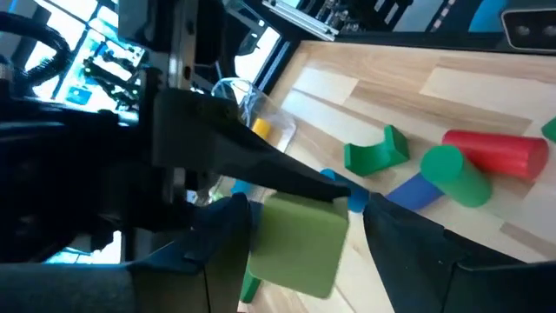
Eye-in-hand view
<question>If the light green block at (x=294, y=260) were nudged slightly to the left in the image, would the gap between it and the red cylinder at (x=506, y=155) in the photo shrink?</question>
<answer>No.</answer>
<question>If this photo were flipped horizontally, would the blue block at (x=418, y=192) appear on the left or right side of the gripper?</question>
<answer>Left.</answer>
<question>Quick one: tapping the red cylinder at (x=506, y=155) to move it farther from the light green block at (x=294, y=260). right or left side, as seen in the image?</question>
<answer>Left.</answer>
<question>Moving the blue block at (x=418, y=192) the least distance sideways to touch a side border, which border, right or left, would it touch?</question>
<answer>Right.</answer>
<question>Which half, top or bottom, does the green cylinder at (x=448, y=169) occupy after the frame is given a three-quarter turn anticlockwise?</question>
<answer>Bottom.</answer>
